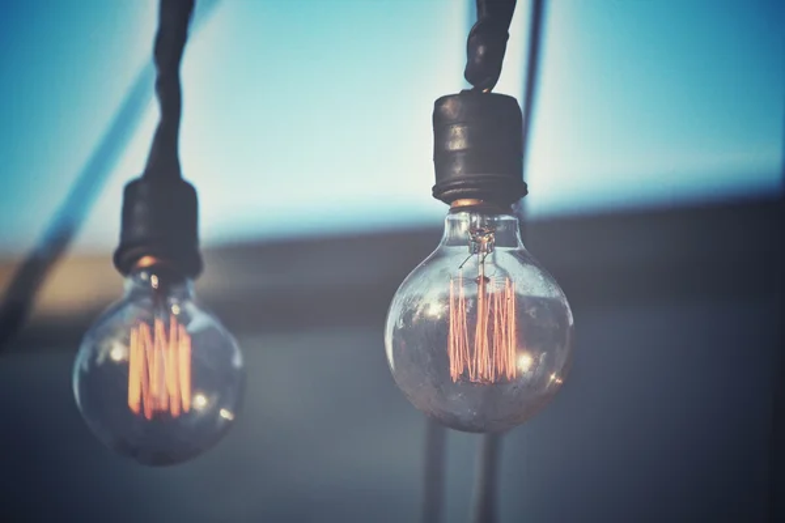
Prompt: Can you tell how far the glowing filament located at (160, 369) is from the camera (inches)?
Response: The depth is 22.8in.

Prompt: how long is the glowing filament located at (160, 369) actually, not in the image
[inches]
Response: About 1.8in.

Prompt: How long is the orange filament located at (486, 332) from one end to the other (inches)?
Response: It's about 1.9in long.

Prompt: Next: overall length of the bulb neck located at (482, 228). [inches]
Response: 1.3in or so.

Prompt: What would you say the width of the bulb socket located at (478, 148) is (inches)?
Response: I'd estimate 1.5in.

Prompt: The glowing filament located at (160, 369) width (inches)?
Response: It measures about 1.2in.

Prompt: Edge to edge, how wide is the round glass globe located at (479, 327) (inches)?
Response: Somewhere near 3.0in.

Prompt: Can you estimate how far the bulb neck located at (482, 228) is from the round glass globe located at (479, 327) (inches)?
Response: Straight line: 2.0in.

